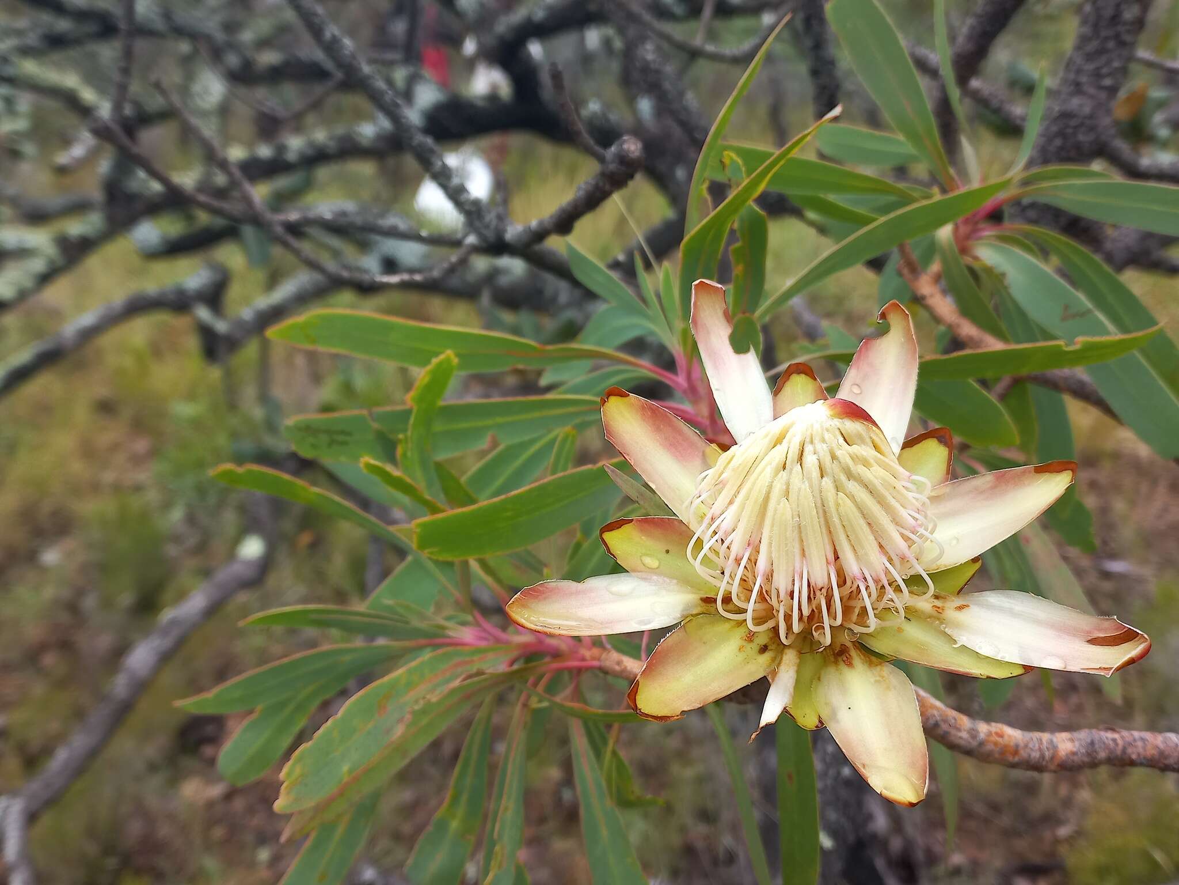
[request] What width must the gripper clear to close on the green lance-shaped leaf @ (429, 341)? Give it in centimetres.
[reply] Approximately 1.3 cm
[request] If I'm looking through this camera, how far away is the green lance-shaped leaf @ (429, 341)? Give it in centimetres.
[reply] Approximately 23.6 cm
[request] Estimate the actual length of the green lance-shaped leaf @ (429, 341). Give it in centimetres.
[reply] Approximately 11.1 cm
